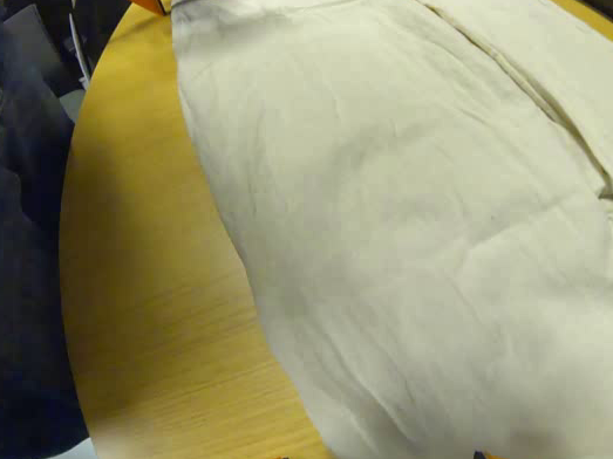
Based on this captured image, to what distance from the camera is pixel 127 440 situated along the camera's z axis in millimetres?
150

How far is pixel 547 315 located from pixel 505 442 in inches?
2.62

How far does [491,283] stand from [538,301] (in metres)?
0.024

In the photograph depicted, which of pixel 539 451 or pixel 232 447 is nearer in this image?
pixel 539 451

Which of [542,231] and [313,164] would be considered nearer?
[542,231]

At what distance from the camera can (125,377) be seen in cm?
16.4

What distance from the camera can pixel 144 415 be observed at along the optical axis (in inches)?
6.06

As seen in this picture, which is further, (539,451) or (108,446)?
(108,446)

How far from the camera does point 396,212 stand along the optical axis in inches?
6.49

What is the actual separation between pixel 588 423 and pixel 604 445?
18 mm

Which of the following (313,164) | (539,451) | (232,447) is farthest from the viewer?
(313,164)

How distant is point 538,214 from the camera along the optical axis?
15.2 cm

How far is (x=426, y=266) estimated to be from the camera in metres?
0.152

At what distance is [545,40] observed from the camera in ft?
0.735

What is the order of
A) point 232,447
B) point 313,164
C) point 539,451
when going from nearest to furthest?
point 539,451 → point 232,447 → point 313,164

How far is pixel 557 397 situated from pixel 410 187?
0.127m

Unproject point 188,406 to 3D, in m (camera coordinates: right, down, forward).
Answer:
(-0.060, 0.090, 0.152)

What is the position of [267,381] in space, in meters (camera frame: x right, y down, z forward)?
(-0.019, 0.074, 0.151)

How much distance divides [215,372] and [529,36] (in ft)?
1.113

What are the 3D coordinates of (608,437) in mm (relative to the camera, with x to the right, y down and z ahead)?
(134, 101, 102)

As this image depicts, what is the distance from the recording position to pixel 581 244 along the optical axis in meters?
0.141

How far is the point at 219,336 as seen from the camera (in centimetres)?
16.4

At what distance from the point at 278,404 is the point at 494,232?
5.12 inches
